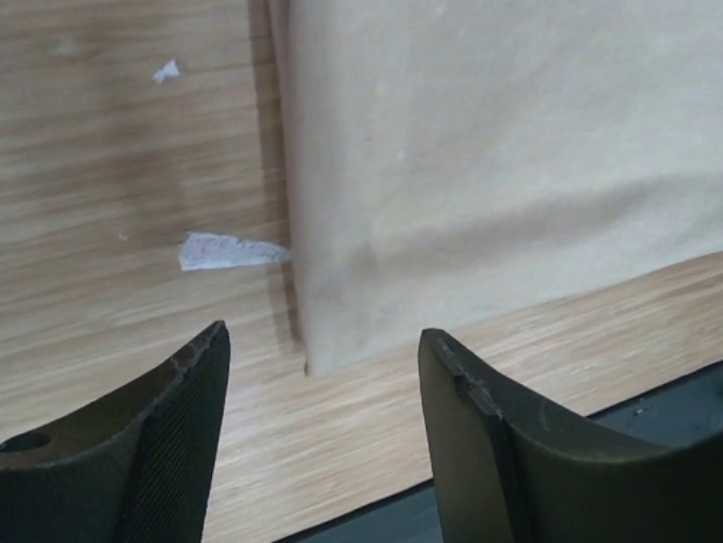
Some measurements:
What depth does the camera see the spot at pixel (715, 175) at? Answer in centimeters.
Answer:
About 23.6cm.
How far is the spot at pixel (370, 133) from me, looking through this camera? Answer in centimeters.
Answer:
About 16.5cm.
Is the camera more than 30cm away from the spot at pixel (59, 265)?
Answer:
No.
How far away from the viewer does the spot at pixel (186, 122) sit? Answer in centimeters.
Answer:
About 14.3cm.
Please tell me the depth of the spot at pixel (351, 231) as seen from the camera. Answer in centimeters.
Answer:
About 18.0cm.
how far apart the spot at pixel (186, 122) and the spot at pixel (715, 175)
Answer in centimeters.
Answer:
About 21.2cm.
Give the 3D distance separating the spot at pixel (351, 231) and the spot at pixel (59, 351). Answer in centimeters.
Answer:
About 9.3cm.
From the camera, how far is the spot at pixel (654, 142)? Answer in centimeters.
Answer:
About 21.6cm.
